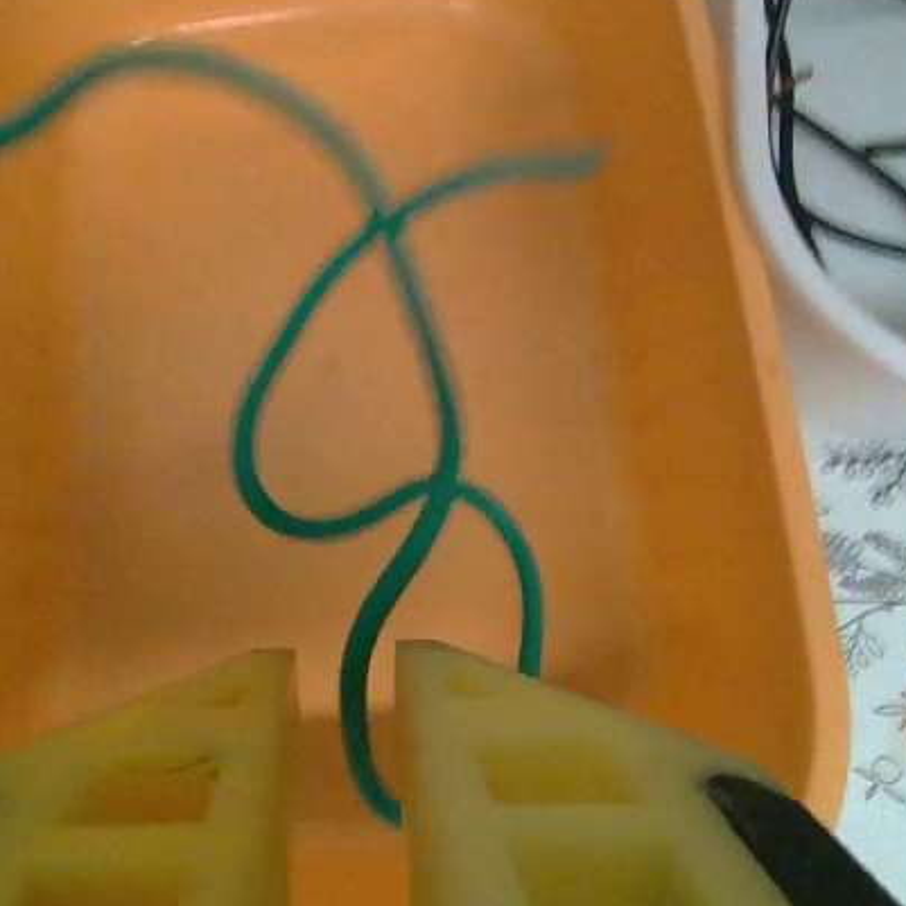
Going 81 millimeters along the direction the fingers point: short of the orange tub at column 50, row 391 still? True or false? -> True
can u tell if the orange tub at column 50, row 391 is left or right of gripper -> Left
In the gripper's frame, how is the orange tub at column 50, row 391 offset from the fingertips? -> Left 72 millimeters, down 29 millimeters, forward 124 millimeters
